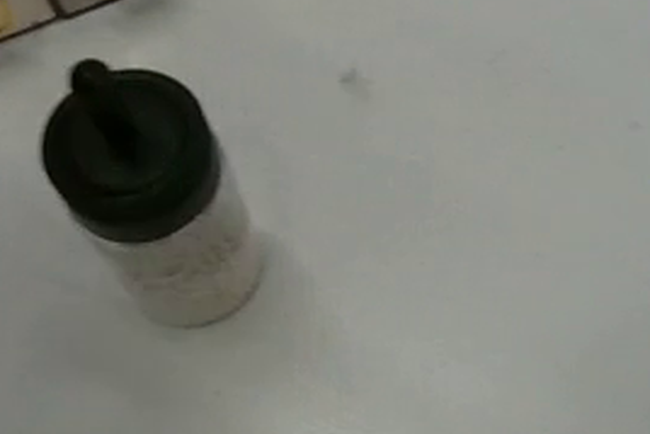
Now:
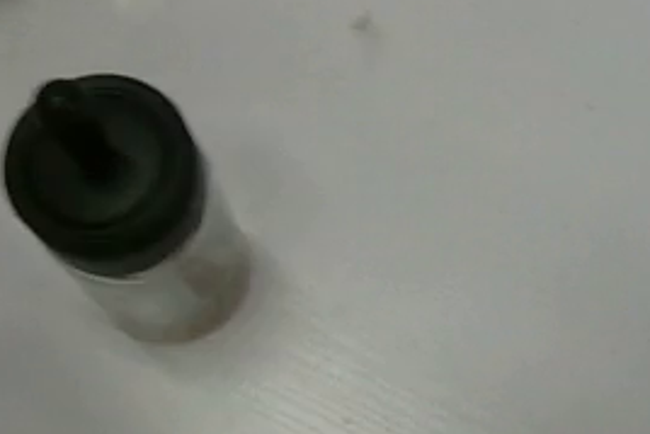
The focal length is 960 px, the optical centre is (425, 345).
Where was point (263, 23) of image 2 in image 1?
[260, 79]
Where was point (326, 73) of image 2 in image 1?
[316, 122]
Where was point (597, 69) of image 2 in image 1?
[567, 112]
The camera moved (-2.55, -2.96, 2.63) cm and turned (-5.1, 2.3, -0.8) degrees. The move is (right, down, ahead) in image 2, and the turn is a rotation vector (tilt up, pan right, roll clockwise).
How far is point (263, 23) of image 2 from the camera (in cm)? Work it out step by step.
Match in image 1: (260, 79)
Lens distortion: small
Without the rotation = (260, 79) rotated by (5.1, -2.3, 0.8) degrees = (219, -21)
Parallax in x = 219 - 263 = -44 px
Pixels from centre = 219 - 425 = -206 px
Depth = (focal length * move right - pixels from centre * move ahead) / parallax = (960 * (-2.55) - (-206) * 2.63) / (-44) = (-2448 - (-541.78)) / (-44) = -1906.22 / (-44) = 43.3 cm
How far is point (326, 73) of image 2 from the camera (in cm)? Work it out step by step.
Match in image 1: (316, 122)
Lens distortion: small
Without the rotation = (316, 122) rotated by (5.1, -2.3, 0.8) degrees = (277, 26)
Parallax in x = 277 - 326 = -49 px
Pixels from centre = 277 - 425 = -148 px
Depth = (focal length * move right - pixels from centre * move ahead) / parallax = (960 * (-2.55) - (-148) * 2.63) / (-49) = (-2448 - (-389.24)) / (-49) = -2058.76 / (-49) = 42.0 cm
